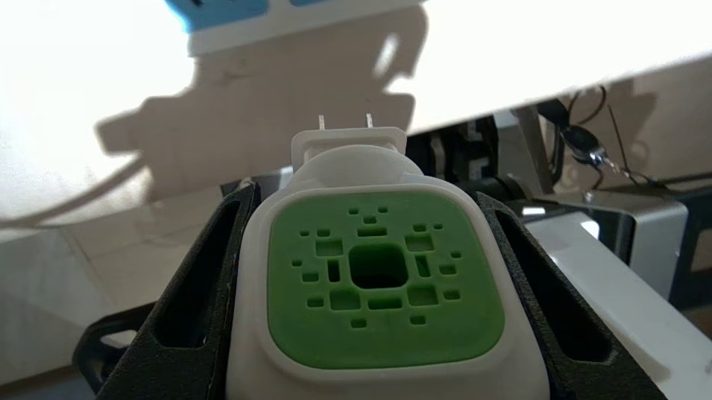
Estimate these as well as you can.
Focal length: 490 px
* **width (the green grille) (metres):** 0.04
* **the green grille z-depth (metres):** 0.07
